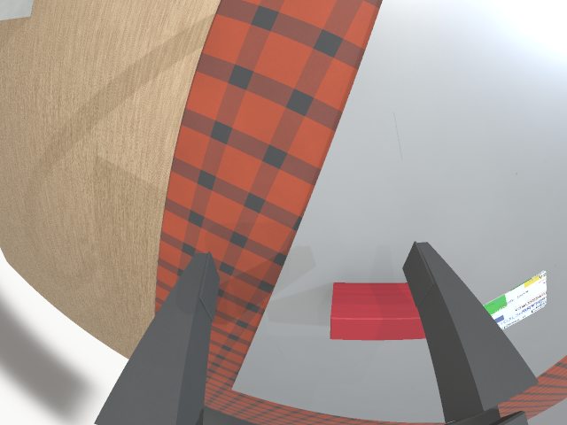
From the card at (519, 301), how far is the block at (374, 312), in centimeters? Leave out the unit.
13.3

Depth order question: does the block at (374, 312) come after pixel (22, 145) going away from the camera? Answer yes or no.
no

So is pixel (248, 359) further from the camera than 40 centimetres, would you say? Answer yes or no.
no

